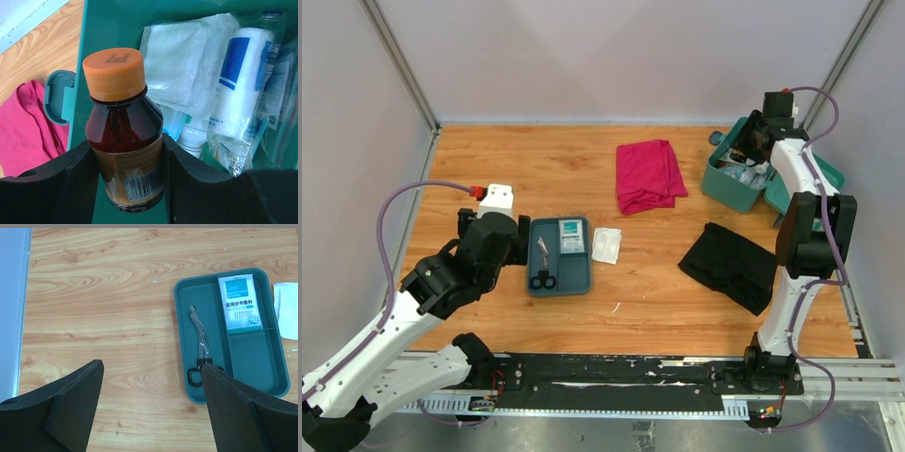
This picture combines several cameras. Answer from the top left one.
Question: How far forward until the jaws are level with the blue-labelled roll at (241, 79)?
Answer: 3.3 cm.

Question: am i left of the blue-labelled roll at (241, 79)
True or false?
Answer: True.

